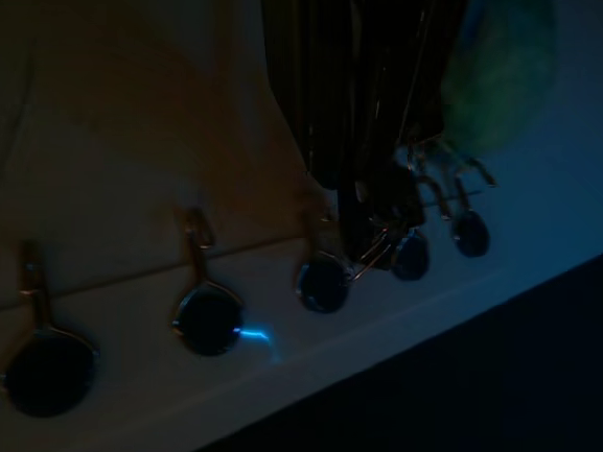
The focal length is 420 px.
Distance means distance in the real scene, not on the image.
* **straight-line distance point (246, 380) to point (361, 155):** 8.5cm
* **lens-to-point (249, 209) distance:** 13.4cm
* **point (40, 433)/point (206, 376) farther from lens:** point (206, 376)
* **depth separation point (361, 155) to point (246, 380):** 4.5cm
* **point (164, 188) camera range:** 12.2cm
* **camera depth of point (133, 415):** 11.6cm
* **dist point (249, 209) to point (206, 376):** 5.4cm
